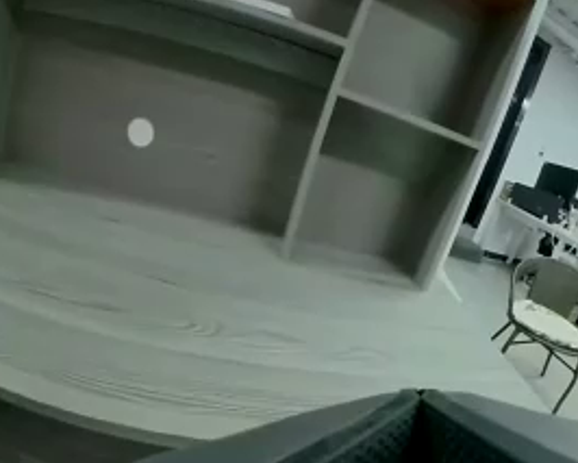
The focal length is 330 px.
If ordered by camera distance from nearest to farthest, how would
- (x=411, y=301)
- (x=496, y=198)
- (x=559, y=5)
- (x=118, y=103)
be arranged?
(x=411, y=301), (x=118, y=103), (x=559, y=5), (x=496, y=198)

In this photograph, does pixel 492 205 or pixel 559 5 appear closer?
pixel 559 5

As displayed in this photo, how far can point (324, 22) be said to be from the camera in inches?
18.74

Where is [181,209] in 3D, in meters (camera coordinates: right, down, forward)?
(-0.186, -0.037, 0.589)

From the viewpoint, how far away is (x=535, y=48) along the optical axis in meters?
2.301

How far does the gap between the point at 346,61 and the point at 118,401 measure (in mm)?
431

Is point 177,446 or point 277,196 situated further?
point 277,196

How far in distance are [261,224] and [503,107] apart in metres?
0.456

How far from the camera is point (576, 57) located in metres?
2.149

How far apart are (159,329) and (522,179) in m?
3.495

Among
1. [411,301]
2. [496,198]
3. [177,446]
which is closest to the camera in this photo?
[177,446]

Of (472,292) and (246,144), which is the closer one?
(246,144)

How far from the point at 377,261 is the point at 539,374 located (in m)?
1.514

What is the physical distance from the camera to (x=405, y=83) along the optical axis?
505 mm

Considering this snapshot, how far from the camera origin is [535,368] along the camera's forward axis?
134.0 cm

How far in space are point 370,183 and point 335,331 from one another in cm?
30.0

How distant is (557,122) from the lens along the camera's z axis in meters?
2.460

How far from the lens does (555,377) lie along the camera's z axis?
50.20 inches

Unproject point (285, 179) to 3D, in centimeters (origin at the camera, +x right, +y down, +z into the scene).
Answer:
(-0.7, -8.9, 57.1)

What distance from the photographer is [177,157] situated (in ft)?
1.848

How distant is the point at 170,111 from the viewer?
53.8cm

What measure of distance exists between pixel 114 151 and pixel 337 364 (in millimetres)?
502

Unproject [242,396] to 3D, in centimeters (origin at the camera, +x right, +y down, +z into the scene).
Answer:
(-4.3, 13.1, 25.7)
